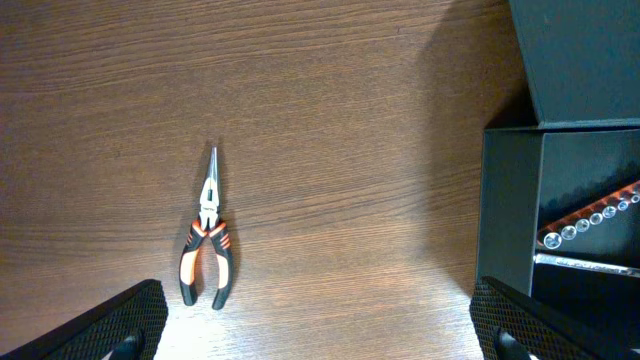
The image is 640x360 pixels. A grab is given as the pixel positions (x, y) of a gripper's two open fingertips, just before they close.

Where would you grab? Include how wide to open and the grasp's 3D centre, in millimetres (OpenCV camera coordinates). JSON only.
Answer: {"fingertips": [[182, 227], [241, 231]], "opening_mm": 60, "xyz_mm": [-110, 49, 328]}

